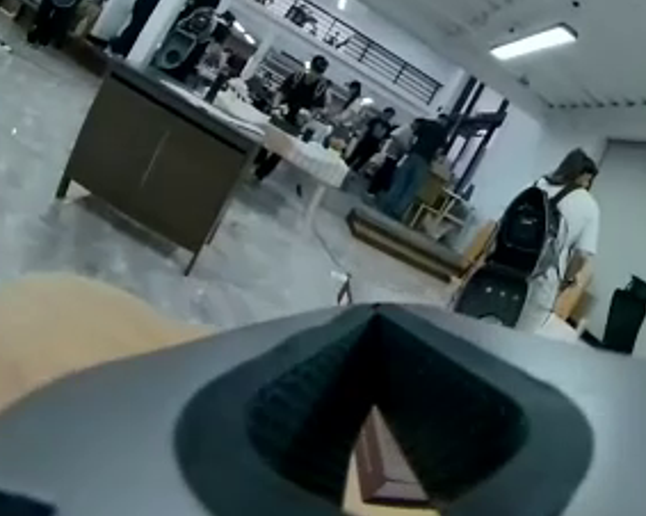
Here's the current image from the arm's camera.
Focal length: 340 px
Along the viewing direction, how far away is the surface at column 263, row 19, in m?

3.70

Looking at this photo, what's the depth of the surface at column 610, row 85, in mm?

2458

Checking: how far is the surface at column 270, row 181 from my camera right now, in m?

3.87

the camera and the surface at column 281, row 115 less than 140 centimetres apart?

no

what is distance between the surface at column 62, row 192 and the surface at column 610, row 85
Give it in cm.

449

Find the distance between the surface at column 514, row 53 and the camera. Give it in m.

2.52

